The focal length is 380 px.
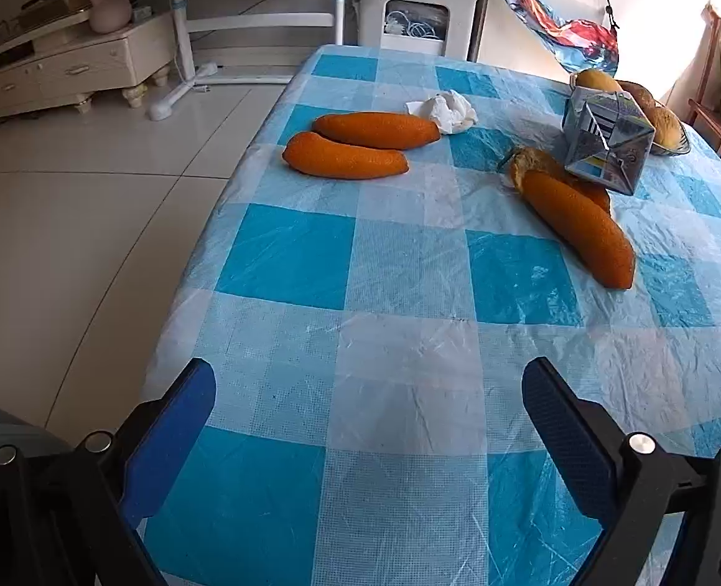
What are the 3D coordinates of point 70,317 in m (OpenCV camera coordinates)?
(-0.588, 0.067, 0.616)

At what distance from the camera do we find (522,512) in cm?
10.7

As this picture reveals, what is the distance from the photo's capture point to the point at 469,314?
0.515ft

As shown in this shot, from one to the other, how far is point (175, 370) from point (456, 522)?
0.113 metres

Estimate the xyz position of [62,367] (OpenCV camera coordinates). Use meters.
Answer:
(-0.560, 0.157, 0.553)

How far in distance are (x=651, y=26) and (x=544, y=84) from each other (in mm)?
1090

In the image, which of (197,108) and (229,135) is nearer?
(229,135)

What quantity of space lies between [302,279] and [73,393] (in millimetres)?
642

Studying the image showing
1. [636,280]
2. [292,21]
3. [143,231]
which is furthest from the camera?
[292,21]

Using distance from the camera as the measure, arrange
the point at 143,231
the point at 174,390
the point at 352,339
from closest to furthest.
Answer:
the point at 174,390 → the point at 352,339 → the point at 143,231

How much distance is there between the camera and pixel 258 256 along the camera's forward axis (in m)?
0.168

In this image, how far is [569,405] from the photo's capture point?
0.083 metres

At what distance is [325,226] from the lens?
0.599 feet

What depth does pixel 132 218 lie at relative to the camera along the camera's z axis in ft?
2.577

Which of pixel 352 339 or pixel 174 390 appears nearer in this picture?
pixel 174 390

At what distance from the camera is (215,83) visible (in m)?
1.217

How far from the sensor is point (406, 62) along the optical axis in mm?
317

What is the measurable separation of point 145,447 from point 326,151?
169mm

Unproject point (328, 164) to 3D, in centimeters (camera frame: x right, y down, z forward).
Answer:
(-1.8, -6.8, 19.7)

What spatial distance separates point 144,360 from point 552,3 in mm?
1377

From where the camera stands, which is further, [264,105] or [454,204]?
[264,105]

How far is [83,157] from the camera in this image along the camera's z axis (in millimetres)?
941

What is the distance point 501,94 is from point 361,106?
0.136 meters
